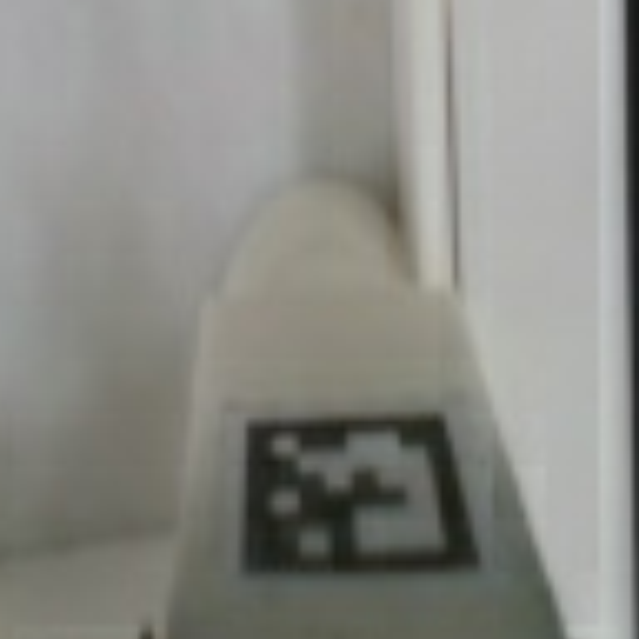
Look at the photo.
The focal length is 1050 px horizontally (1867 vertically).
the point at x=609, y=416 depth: 13.7cm.
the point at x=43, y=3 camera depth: 15.2cm.
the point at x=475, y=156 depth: 13.1cm.
